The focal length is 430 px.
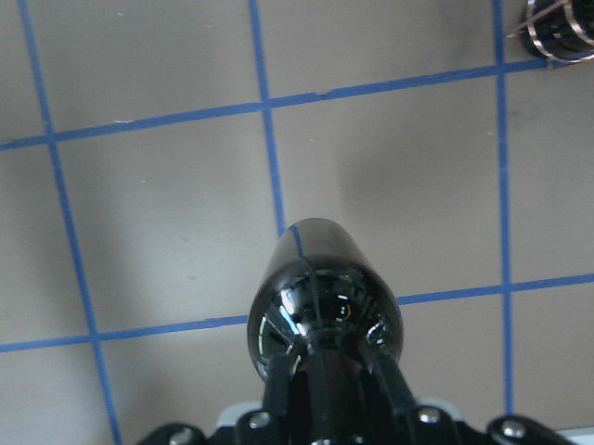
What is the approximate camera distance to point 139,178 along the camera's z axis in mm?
477

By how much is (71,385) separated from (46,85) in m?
0.357

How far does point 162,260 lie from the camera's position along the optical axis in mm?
494

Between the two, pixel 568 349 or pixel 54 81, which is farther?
pixel 568 349

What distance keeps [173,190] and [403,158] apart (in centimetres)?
25.6

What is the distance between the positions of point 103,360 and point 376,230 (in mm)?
364

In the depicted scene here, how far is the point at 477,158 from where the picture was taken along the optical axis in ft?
1.508

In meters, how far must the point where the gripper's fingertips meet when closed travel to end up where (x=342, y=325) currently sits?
0.022

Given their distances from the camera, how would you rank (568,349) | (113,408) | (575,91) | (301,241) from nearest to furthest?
(301,241), (575,91), (568,349), (113,408)

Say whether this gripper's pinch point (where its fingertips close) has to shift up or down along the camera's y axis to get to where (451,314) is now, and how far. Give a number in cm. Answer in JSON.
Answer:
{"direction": "down", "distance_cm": 5.0}

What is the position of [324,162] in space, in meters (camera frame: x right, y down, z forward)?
(0.024, -0.062, 0.466)

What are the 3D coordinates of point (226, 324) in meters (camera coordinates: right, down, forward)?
(-0.089, 0.123, 0.506)

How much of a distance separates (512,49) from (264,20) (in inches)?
10.05

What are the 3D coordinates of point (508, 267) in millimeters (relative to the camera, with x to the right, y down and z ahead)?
(231, 54, 481)

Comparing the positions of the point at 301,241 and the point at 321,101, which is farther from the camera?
the point at 321,101

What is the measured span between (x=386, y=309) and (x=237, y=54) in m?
0.352

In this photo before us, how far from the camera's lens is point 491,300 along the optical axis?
1.605ft

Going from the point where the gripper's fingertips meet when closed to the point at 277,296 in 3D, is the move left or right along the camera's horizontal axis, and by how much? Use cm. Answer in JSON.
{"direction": "left", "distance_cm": 2.2}

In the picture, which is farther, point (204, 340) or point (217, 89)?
point (204, 340)

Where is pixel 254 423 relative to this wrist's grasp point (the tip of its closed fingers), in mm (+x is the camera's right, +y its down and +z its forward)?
(-23, -7, -48)

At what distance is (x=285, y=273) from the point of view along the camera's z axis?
198 mm

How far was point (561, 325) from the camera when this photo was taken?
0.492 m

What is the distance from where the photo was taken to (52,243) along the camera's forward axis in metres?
0.495

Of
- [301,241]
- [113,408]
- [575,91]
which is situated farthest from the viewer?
[113,408]

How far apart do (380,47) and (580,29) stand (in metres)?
0.178

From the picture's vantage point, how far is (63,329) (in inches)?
20.26

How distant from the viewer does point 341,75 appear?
1.471ft
